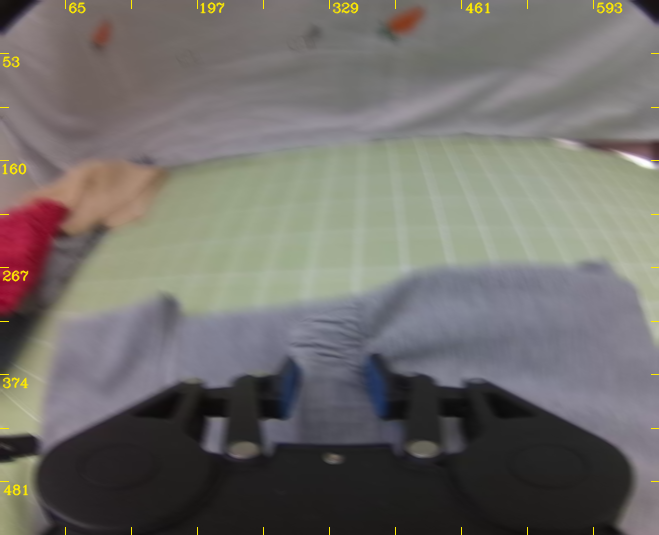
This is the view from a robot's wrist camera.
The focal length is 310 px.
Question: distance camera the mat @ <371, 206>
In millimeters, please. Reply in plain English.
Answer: The scene depth at the mat @ <371, 206> is 289 mm.

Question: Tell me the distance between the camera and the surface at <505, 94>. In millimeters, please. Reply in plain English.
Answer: The estimated depth of the surface at <505, 94> from the camera is 322 mm.

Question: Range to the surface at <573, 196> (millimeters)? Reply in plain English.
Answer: Looking through the camera, the surface at <573, 196> is about 262 mm away.

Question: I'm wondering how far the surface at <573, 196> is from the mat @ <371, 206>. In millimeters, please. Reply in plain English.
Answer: The Euclidean distance from the mat @ <371, 206> to the surface at <573, 196> measures 242 mm.

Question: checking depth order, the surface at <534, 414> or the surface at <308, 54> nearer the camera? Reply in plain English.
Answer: Between the surface at <308, 54> and the surface at <534, 414>, the nearer to the camera turns out to be the surface at <534, 414>.

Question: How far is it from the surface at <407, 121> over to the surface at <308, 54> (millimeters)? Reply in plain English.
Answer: The distance separating the surface at <407, 121> and the surface at <308, 54> is roughly 167 mm.

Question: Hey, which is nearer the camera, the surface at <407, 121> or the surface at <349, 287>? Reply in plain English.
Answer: Of the two, the surface at <407, 121> and the surface at <349, 287>, the one nearest the camera is the surface at <349, 287>.

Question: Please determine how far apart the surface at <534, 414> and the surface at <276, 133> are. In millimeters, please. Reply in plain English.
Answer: The 3D distance between the surface at <534, 414> and the surface at <276, 133> comes to 457 mm.

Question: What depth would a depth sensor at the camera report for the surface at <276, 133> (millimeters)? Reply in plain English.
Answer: The surface at <276, 133> has a depth from the camera of 411 mm.

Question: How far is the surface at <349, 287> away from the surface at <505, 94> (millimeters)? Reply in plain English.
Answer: The Euclidean distance from the surface at <349, 287> to the surface at <505, 94> measures 369 mm.

